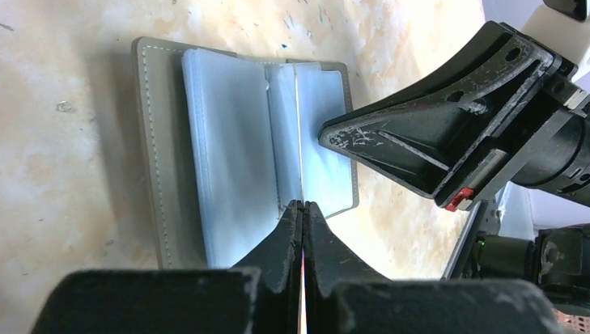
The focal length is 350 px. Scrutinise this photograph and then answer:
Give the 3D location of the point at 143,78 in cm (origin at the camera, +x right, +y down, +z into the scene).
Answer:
(-5.5, -3.2, 12.7)

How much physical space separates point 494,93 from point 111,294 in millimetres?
203

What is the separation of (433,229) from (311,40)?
24.6 cm

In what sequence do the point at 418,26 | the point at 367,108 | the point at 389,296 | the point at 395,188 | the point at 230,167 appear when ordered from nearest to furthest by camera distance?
the point at 389,296, the point at 230,167, the point at 367,108, the point at 395,188, the point at 418,26

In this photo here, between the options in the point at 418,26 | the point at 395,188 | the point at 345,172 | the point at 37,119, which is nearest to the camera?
the point at 37,119

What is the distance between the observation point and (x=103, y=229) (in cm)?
14.0

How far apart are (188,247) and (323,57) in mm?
155

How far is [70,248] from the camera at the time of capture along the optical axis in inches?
5.21

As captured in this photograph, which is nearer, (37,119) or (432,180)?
(37,119)

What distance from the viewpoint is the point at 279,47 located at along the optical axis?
0.206 meters

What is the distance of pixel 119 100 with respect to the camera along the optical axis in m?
0.144

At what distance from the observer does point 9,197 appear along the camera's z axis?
0.119 meters

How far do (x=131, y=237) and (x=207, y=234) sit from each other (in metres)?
0.034

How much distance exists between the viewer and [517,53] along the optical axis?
173 millimetres

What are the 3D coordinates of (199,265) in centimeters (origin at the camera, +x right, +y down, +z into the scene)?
(-3.9, 4.1, 14.5)

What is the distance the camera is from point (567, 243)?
0.359 m

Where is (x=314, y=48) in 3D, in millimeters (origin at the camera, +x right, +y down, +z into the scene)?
(13, -78, 229)

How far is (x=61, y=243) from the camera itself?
0.427 ft

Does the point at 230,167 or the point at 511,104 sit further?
the point at 511,104

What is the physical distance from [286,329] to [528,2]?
637 mm

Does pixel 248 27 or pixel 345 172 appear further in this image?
pixel 345 172

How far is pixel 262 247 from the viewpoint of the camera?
94 millimetres

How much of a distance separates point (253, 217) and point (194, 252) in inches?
1.37
